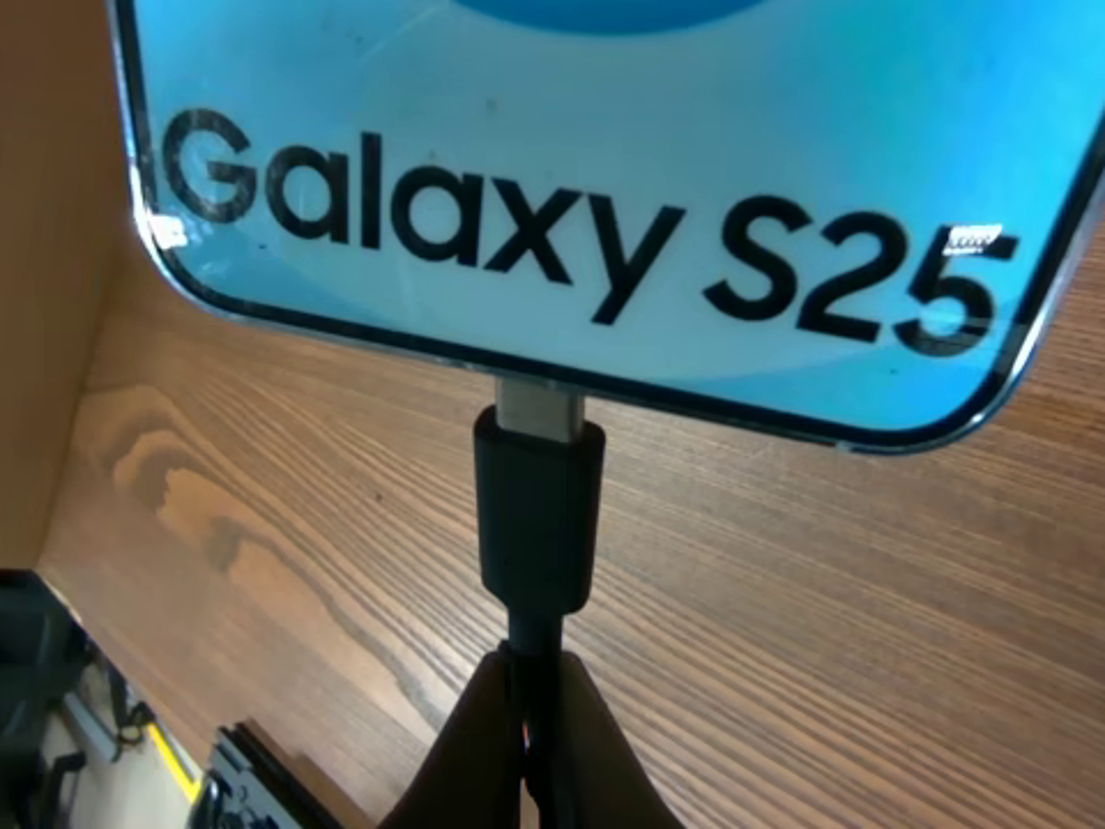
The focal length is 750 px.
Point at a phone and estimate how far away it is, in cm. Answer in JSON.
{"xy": [721, 210], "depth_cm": 5.0}
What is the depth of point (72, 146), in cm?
68.4
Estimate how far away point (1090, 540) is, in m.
0.262
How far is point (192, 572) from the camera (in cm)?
60.1
